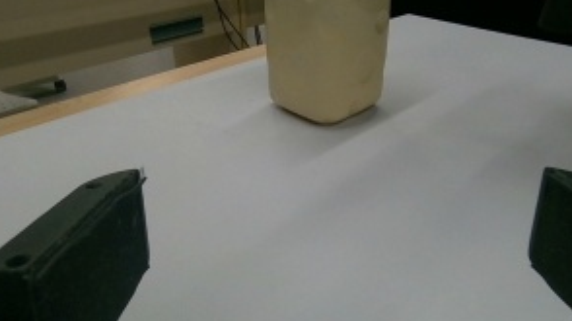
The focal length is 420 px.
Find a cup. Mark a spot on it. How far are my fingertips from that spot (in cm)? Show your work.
Where the fingertips would meet: pixel (328, 189), depth ~ 11.4 cm
Cup: pixel (327, 2), depth ~ 29.4 cm
Forward = object depth - fingertip depth = 29.4 - 11.4 = 18.0 cm
Right of the fingertips ~ 1.5 cm
Down from the fingertips ~ -11.8 cm
Distance = sqrt(forward**2 + right**2 + down**2) = sqrt(18.0**2 + 1.5**2 + (-11.8)**2) = 21.6 cm
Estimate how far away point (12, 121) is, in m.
0.423
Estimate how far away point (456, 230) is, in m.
0.242
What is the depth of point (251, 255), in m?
0.229
